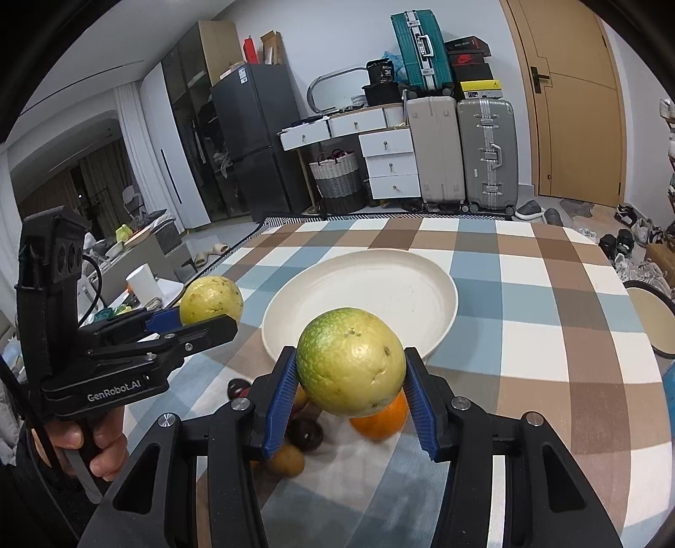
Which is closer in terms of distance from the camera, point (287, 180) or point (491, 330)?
point (491, 330)

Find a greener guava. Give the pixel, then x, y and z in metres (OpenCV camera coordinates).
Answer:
(350, 363), at (0.000, 0.025, 0.089)

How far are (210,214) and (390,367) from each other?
295.5 centimetres

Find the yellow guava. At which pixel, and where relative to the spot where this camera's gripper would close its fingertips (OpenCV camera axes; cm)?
(211, 299), offset (-9.6, -3.1, 3.0)

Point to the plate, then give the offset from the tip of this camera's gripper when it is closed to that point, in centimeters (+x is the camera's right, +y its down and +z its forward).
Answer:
(392,287), offset (4.7, -4.1, 16.1)

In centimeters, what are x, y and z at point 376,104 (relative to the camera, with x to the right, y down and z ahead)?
(16.3, -118.3, 131.9)

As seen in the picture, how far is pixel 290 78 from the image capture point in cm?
159.9

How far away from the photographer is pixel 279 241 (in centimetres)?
50.3

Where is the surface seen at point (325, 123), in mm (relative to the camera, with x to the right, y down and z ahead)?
(-161, -1089, 1416)

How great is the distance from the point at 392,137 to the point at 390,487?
5.395 ft

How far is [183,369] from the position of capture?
258 mm

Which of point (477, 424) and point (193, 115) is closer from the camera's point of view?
point (477, 424)

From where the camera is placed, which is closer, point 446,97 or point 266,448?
point 266,448

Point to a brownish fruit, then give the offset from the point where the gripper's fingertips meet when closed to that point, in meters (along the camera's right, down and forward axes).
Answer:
(287, 462), offset (-0.042, 0.074, 0.009)

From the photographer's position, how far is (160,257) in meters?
1.054

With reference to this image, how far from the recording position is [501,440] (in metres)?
0.063

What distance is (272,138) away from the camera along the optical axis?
161.8 centimetres

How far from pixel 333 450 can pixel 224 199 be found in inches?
103.20

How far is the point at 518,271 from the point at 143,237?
4.717 ft

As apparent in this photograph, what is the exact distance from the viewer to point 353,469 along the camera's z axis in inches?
5.70

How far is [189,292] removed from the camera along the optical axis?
16.1cm
